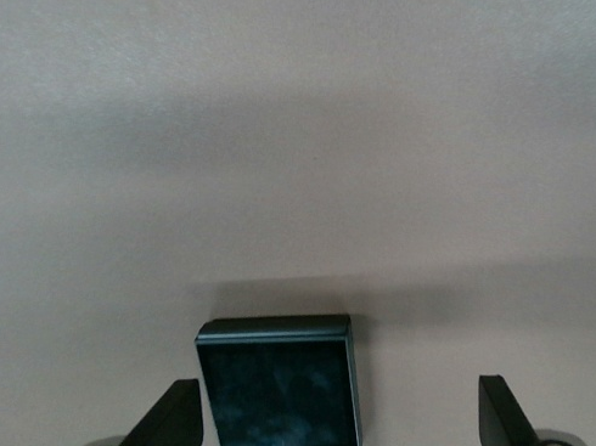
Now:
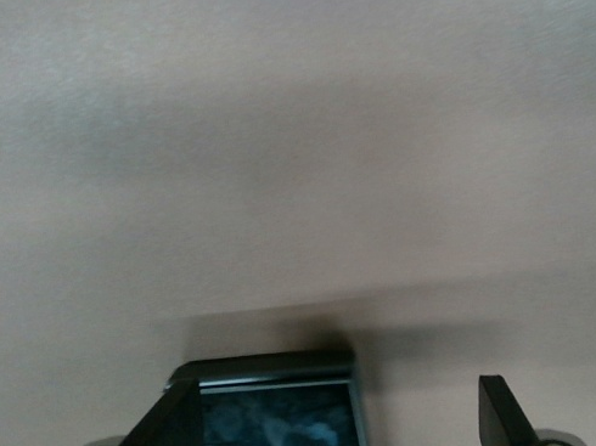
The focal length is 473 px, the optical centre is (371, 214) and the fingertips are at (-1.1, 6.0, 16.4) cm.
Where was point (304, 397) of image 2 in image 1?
[308, 350]
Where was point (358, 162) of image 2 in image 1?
[362, 164]
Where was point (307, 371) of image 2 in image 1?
[311, 329]
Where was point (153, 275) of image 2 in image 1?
[191, 246]
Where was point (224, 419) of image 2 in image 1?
[241, 365]
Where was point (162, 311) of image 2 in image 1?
[196, 276]
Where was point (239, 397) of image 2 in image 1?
[255, 347]
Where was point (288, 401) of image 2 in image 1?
[294, 352]
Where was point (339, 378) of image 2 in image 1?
[338, 335]
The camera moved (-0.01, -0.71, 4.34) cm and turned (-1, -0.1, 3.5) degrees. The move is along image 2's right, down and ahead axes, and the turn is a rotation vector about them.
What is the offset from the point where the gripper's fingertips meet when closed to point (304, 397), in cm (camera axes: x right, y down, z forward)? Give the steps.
In image 1: (308, 350)
Lens distortion: small
Corrected for the turn = (308, 350) rotated by (1, 0.1, -3.5) degrees = (317, 345)
Shift in y = 345 − 397 = -52 px
Pixels from centre = 345 − 214 = 131 px
Depth = (focal length × move down − pixels from centre × move ahead) / shift = (473 × (-0.71) − 131 × 4.34) / (-52) = (-335.83 − 568.54) / (-52) = -904.37 / (-52) = 17.4 cm
Right of the camera = (x − centre x) × depth / focal length = (304 − 371) × 17.4 / 473 = -2.5 cm
Down from the camera = (y − centre y) × depth / focal length = (397 − 214) × 17.4 / 473 = 6.7 cm
Offset = (right, down, depth) − fingertips = (-2.5, 6.7, 17.4) − (-1.1, 6.0, 16.4) = (-1.4, 0.7, 1.0) cm
If I closed now, would that point be between the fingertips? maybe
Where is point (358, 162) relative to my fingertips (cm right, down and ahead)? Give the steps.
In image 1: (362, 164)
Lens distortion: small
Corrected for the turn = (362, 164) rotated by (1, 0.1, -3.5) degrees = (360, 156)
Shift in y = 156 − 162 = -6 px, too small to triangulate
Depth ≈ 15.9 cm
Right of the camera = (x − centre x) × depth / focal length = (358 − 371) × 15.9 / 473 = -0.4 cm
Down from the camera = (y − centre y) × depth / focal length = (162 − 214) × 15.9 / 473 = -1.7 cm
Offset = (right, down, depth) − fingertips = (-0.4, -1.7, 15.9) − (-1.1, 6.0, 16.4) = (0.7, -7.7, -0.5) cm
If I closed now, would that point be between the fingertips? no
